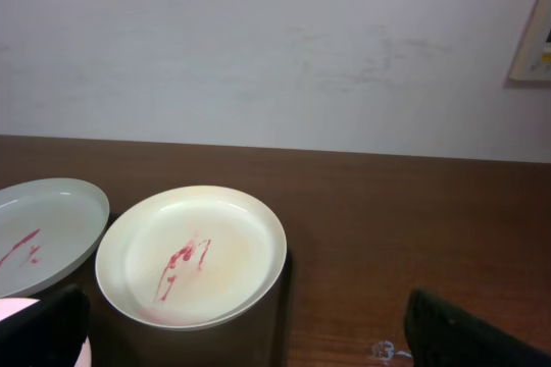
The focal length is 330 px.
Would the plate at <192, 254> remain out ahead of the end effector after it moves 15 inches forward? No.
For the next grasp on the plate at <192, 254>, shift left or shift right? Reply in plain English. For the plate at <192, 254>, it's left.
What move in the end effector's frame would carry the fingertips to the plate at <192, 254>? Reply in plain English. Shift 2.2 inches to the left, 5.5 inches down and 8.3 inches forward.
